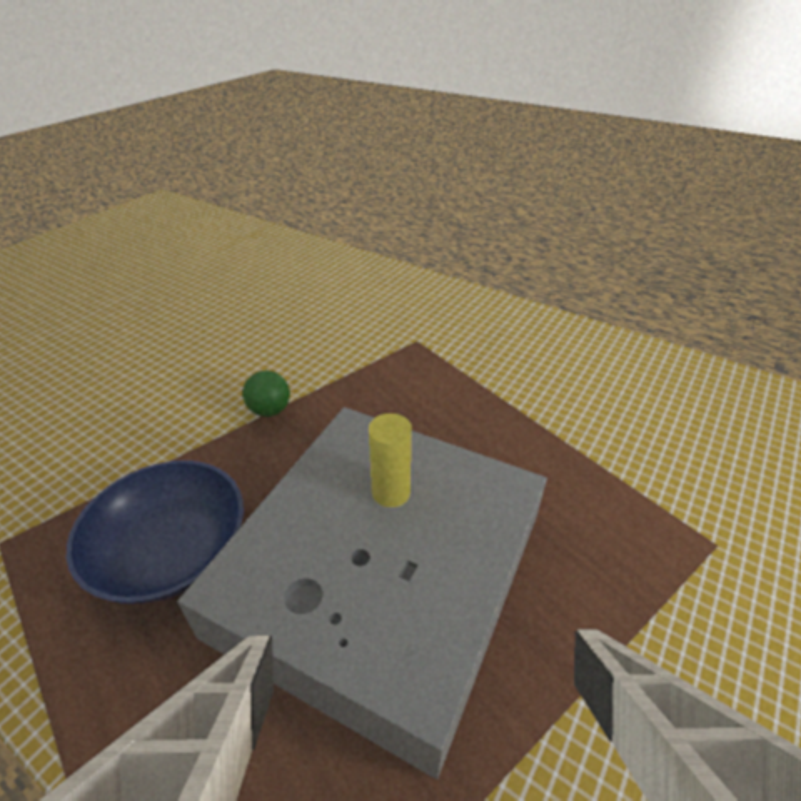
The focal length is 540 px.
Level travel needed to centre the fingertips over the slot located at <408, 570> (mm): 125 mm
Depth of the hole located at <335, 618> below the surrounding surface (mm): 5 mm
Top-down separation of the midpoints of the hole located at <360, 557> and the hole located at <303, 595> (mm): 41 mm
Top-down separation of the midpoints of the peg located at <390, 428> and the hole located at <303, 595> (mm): 92 mm
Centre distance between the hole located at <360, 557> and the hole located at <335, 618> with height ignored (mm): 41 mm
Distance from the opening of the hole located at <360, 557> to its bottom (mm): 11 mm
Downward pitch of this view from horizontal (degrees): 41°
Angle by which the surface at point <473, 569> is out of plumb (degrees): 90°
